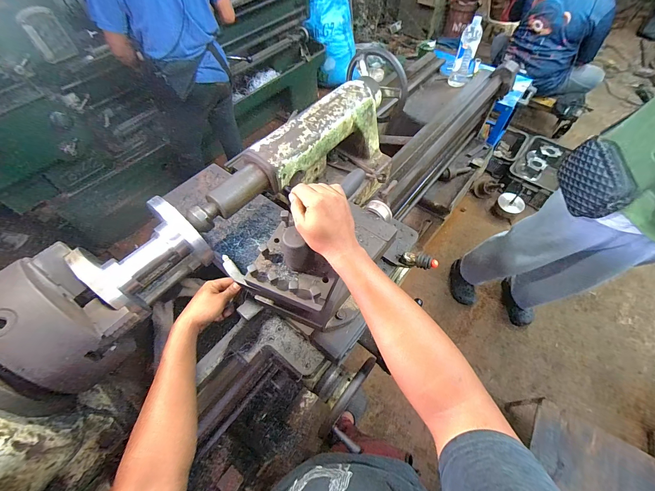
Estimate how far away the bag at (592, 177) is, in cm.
86.0
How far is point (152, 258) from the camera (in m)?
0.479
